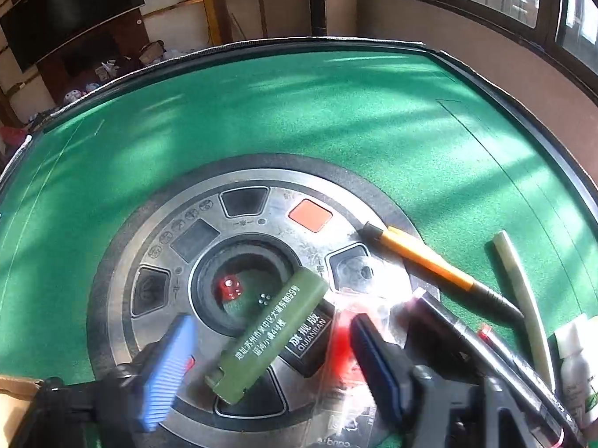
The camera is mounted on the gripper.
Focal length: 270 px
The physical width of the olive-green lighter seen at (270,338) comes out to 2.0 centimetres.
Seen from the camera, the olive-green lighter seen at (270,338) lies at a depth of 12.5 centimetres.
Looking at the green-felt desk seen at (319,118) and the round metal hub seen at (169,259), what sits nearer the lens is the round metal hub.
